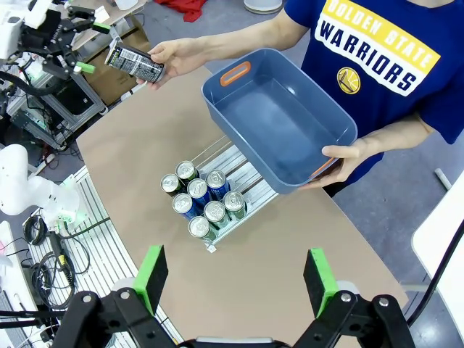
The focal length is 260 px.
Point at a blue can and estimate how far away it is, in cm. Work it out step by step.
Pixel: (216, 180)
Edge pixels: (210, 189), (225, 179)
Size in pixels = sqrt((225 - 210)^2 + (189 - 179)^2) = 18 px
Physical size ≈ 4.5 cm
Depth = focal length * physical size / size in pixels = 260 * 4.5 / 18 = 65.0 cm
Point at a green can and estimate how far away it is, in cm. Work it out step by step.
Pixel: (234, 201)
Edge pixels: (226, 209), (244, 200)
Size in pixels = sqrt((244 - 226)^2 + (209 - 200)^2) = 20 px
Physical size ≈ 4.9 cm
Depth = focal length * physical size / size in pixels = 260 * 4.9 / 20 = 63.7 cm
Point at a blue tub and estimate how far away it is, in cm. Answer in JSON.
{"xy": [279, 117], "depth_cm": 57.0}
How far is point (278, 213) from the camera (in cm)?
74.9
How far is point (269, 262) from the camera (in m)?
0.706
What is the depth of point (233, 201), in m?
0.630
